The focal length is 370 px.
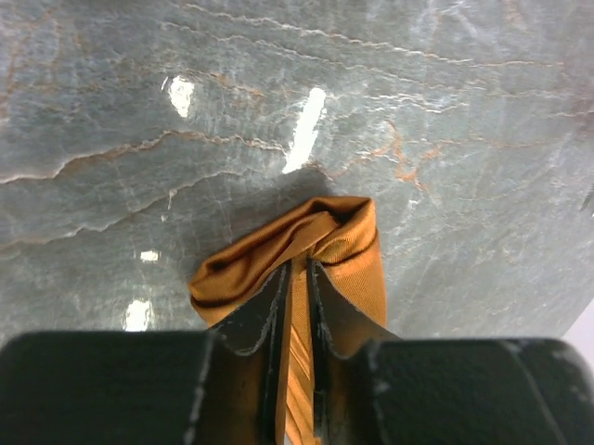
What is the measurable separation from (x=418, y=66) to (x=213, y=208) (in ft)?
0.335

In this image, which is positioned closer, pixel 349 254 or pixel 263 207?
pixel 263 207

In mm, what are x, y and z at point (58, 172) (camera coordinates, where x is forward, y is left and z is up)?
(102, 69, 14)

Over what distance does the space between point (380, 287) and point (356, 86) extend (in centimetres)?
10.2

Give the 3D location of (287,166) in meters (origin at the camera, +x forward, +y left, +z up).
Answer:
(0.142, 0.006, 0.022)

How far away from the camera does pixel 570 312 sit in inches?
22.56

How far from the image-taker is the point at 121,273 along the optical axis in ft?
0.418

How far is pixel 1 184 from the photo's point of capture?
96 mm

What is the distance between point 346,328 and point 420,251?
0.160 metres

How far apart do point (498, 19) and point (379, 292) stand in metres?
0.139

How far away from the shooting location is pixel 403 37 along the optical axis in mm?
139

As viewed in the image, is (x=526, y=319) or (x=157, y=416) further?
(x=526, y=319)

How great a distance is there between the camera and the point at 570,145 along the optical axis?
26.4cm

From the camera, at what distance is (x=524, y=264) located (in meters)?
0.343

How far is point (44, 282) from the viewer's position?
115 millimetres

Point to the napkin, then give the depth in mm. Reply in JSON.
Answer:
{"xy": [348, 252], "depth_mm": 165}

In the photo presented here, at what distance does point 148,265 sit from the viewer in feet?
0.433

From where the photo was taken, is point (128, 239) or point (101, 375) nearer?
point (101, 375)
